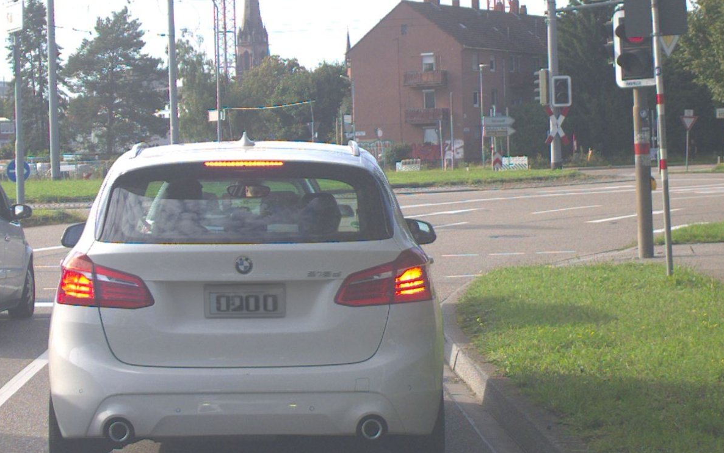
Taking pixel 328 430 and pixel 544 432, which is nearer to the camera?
pixel 328 430

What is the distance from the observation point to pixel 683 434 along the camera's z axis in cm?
977

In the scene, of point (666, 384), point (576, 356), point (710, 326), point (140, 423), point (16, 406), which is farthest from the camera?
point (710, 326)

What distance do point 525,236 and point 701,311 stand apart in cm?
1744

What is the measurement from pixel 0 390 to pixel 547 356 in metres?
3.51

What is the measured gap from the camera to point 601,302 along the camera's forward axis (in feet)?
56.7

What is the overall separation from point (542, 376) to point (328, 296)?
3.95m

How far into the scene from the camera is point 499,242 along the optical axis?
32.2 m

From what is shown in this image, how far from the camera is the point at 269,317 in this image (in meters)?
8.94

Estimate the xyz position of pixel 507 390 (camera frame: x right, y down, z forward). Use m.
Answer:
(0.86, 0.96, 12.39)

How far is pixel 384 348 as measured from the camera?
29.1 ft

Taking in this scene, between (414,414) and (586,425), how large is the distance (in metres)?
1.74

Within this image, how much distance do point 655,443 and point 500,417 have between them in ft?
9.63

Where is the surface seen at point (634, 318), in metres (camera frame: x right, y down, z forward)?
(2.09, 0.70, 16.19)

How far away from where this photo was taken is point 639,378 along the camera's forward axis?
11859 millimetres

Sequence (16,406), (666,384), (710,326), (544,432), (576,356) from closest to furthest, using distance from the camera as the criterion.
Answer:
1. (544,432)
2. (666,384)
3. (16,406)
4. (576,356)
5. (710,326)

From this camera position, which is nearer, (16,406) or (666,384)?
(666,384)

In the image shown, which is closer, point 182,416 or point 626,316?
point 182,416

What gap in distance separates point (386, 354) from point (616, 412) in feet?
6.80

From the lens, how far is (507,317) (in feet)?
55.3

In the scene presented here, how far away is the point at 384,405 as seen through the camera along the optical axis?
8.83 metres

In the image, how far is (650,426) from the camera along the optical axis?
10.1m

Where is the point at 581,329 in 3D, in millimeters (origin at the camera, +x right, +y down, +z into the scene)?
(1560, 727, 14968)
